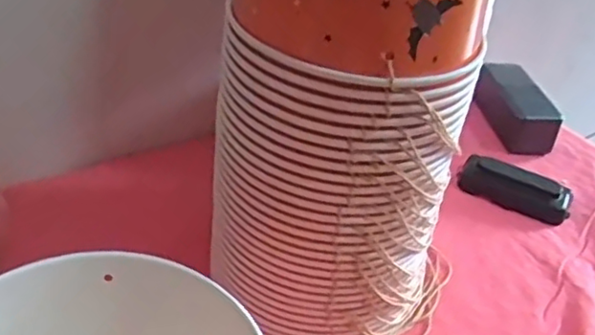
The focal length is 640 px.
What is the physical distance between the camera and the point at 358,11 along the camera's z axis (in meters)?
0.318

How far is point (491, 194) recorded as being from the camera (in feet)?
2.092

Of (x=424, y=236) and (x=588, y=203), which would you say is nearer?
(x=424, y=236)

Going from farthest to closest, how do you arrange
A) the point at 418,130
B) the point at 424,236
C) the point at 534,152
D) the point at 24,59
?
the point at 24,59 → the point at 534,152 → the point at 424,236 → the point at 418,130

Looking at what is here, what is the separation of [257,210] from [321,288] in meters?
0.070

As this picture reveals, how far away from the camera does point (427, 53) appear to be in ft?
1.100

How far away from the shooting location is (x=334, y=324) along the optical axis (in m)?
0.450

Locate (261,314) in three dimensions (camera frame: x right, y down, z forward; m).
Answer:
(-0.026, 0.106, 0.459)

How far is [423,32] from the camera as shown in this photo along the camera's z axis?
12.90 inches

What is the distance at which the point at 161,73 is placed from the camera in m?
0.782

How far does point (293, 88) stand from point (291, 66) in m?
0.013

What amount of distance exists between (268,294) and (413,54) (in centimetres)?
20.8

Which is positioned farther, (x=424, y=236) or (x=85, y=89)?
(x=85, y=89)

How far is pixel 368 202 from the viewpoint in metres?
0.385

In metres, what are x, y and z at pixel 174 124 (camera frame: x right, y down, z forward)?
(-0.158, -0.055, 0.819)

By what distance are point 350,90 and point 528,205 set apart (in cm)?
36.1

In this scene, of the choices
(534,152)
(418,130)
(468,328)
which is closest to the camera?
(418,130)

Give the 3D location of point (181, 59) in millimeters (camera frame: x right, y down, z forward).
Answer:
(-139, -128, 759)

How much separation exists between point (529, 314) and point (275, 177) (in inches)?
10.51

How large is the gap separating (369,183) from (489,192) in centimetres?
30.3

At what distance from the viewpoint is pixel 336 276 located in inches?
16.54

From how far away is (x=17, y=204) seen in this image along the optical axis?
55.6 cm

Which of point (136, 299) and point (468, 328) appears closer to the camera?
point (136, 299)
